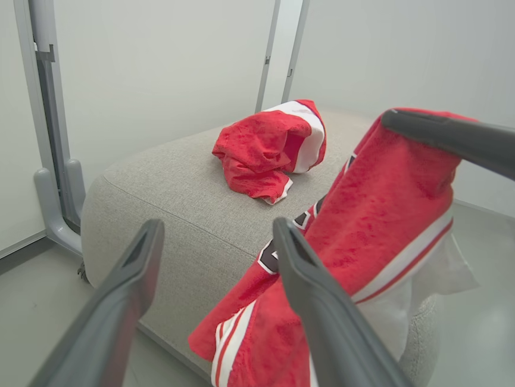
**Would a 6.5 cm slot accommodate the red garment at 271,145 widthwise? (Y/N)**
N.

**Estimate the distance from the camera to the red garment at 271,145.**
~38.3 cm.

